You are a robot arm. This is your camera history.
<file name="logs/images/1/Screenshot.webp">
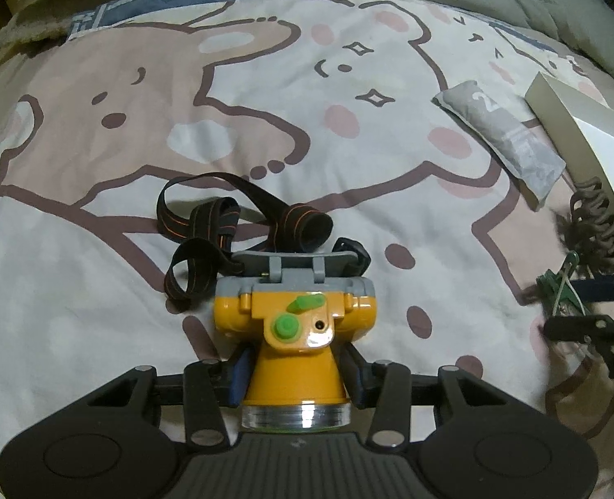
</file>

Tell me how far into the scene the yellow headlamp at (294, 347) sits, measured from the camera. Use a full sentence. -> The yellow headlamp at (294, 347) appears at a camera distance of 11.0 cm.
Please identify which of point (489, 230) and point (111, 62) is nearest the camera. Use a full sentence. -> Of the two, point (489, 230) and point (111, 62), the one nearest the camera is point (489, 230).
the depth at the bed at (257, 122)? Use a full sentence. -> Measured from the camera, the bed at (257, 122) is 24.2 cm away.
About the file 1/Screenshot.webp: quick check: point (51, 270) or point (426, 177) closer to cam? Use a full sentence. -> For point (51, 270) versus point (426, 177), closer to the camera is point (51, 270).
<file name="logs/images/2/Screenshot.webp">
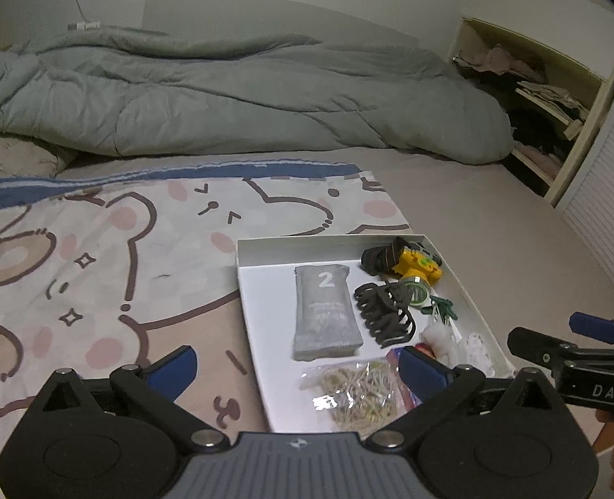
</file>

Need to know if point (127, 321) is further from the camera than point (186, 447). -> Yes.
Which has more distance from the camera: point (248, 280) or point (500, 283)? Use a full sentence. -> In this photo, of point (500, 283) and point (248, 280), the more distant one is point (500, 283).
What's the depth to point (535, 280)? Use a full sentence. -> Seen from the camera, point (535, 280) lies at a depth of 59.7 cm.
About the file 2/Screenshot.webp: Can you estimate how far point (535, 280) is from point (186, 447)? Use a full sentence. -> The direct distance between point (186, 447) and point (535, 280) works out to 79.9 cm.
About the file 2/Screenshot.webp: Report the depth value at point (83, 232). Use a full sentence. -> The camera's distance to point (83, 232) comes out to 40.0 cm.
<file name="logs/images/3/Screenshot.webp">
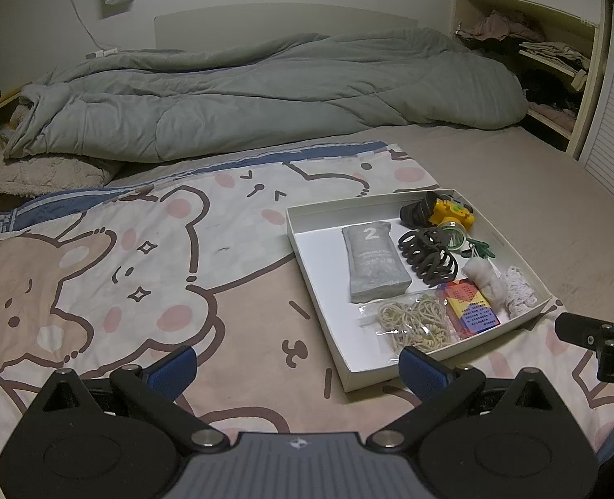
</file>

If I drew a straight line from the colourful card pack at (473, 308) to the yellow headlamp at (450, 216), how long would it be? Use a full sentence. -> The colourful card pack at (473, 308) and the yellow headlamp at (450, 216) are 16.5 cm apart.
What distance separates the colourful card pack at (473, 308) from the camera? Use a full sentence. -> The camera is separated from the colourful card pack at (473, 308) by 35.0 cm.
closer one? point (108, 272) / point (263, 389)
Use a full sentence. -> Checking point (108, 272) against point (263, 389), the one with less depth is point (263, 389).
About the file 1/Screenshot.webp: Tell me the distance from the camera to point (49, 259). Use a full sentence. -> The range from the camera to point (49, 259) is 15.6 cm.
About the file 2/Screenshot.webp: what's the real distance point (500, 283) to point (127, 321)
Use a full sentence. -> Point (127, 321) lies at a distance from point (500, 283) of about 67.1 cm.
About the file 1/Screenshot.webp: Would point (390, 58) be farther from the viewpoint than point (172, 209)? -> Yes.
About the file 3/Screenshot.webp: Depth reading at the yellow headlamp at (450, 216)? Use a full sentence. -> The yellow headlamp at (450, 216) lies at roughly 45.4 cm from the camera.
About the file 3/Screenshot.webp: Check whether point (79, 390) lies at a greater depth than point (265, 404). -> No.
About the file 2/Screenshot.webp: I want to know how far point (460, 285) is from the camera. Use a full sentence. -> The z-distance from the camera to point (460, 285) is 43.0 cm.
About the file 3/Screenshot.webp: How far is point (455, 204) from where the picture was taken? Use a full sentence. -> Point (455, 204) sits 45.8 cm from the camera.
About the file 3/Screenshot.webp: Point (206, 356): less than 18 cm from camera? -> No.
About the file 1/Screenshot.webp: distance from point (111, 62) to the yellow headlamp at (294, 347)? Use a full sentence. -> The straight-line distance between point (111, 62) and the yellow headlamp at (294, 347) is 38.6 cm.
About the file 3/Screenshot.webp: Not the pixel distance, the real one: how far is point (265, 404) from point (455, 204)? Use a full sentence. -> The distance separating point (265, 404) and point (455, 204) is roughly 40.6 cm.
